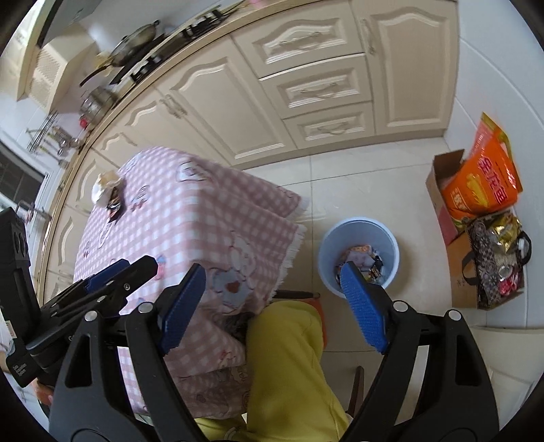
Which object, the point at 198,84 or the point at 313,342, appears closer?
the point at 313,342

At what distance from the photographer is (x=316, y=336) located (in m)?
0.360

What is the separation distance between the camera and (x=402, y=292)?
66.0 cm

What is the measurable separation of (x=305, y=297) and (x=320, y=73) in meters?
0.814

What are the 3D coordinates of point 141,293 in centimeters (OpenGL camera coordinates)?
(-17.3, -11.0, -22.0)

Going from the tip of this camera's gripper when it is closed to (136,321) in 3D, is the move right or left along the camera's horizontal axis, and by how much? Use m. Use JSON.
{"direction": "left", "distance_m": 0.054}

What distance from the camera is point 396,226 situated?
2.541ft

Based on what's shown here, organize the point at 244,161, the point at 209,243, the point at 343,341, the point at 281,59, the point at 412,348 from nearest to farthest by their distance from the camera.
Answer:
the point at 412,348 < the point at 209,243 < the point at 281,59 < the point at 343,341 < the point at 244,161

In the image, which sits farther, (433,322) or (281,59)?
(281,59)

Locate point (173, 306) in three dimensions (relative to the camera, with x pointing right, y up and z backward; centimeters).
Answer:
(-4.2, -4.1, -7.4)

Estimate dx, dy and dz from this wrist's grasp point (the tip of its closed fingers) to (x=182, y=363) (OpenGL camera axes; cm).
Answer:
(-10.3, -13.7, -4.3)

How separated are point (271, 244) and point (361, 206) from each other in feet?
2.042

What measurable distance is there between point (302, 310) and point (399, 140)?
0.952 metres

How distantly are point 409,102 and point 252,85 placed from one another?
0.663 m

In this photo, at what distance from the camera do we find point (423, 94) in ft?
2.004

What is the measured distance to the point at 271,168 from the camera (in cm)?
117.9

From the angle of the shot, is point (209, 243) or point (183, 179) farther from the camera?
point (183, 179)

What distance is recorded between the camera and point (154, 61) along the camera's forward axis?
2.116 feet

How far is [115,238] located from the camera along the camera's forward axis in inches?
12.34

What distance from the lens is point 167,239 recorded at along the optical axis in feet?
0.771

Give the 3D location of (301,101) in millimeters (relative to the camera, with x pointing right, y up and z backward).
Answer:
(112, 436, -765)

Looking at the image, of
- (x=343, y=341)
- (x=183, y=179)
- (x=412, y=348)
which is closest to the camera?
(x=412, y=348)

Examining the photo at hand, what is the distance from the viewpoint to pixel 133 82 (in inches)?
34.54

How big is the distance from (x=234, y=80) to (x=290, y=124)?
32.5 cm

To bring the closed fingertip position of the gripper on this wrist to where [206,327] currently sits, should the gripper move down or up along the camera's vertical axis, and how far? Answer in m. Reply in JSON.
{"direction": "down", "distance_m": 0.100}

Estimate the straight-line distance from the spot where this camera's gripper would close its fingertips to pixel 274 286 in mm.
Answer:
301

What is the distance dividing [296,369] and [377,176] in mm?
874
